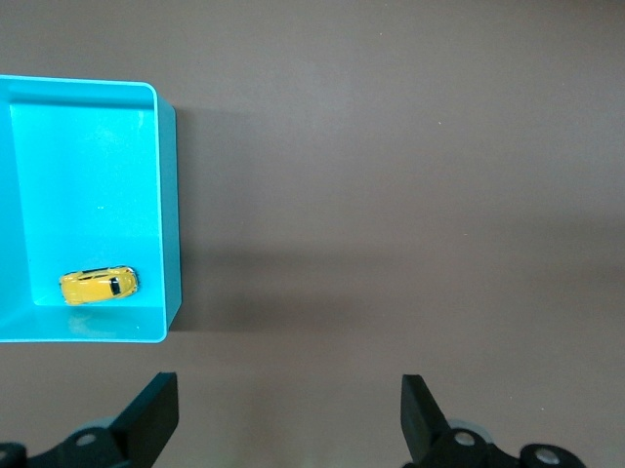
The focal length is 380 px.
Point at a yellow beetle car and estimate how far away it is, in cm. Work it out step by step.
Pixel: (96, 285)
Edges: (62, 290), (137, 278)
Span in pixels = √((137 - 62)² + (290 - 278)²) = 76 px
Real span ≈ 10.6 cm
Distance = focal length × real span / span in pixels = 380 × 10.6 / 76 = 53.0 cm
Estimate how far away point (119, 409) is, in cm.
61.6
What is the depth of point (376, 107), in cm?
54.6
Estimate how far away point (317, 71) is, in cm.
53.2
